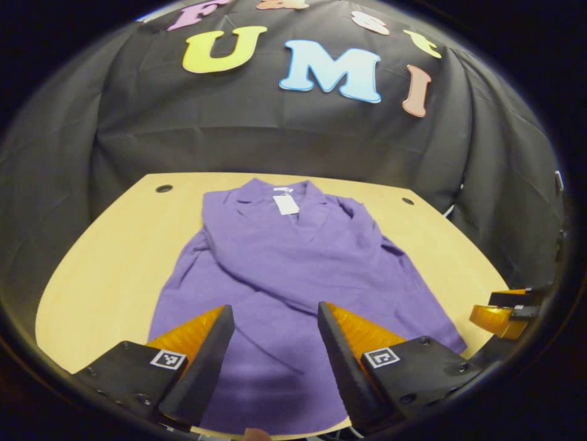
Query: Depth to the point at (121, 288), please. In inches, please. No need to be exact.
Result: 9
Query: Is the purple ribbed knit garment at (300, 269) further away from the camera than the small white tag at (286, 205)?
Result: No
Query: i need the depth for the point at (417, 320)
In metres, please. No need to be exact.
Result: 0.25
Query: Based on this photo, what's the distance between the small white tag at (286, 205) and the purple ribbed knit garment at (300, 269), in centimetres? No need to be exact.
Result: 28
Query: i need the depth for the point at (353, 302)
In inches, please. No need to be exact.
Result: 10
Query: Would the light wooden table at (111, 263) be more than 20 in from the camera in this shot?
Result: No
